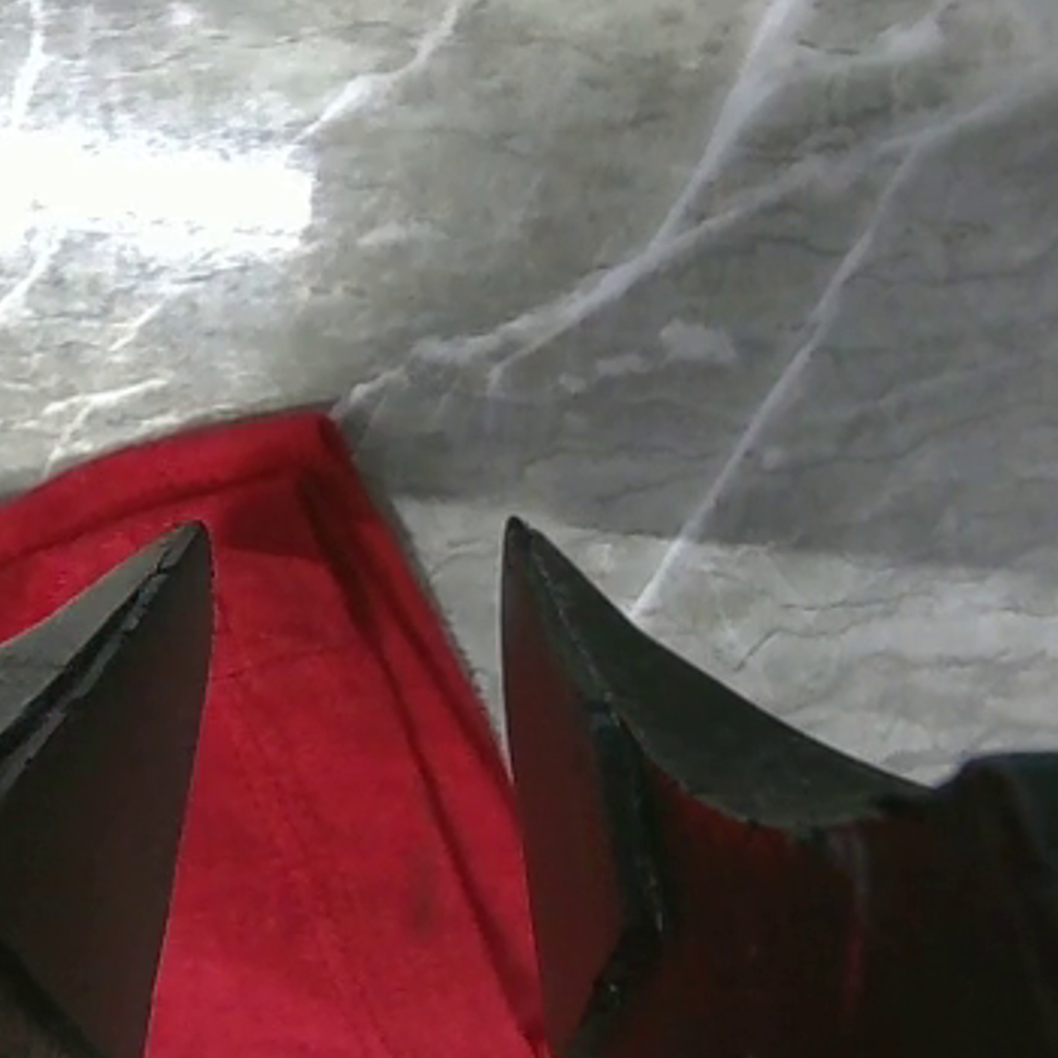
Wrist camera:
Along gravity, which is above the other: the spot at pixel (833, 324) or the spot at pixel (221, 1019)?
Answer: The spot at pixel (221, 1019).
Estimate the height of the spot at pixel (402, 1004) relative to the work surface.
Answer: About 1.8 centimetres.
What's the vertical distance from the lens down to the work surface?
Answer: About 13.1 centimetres.
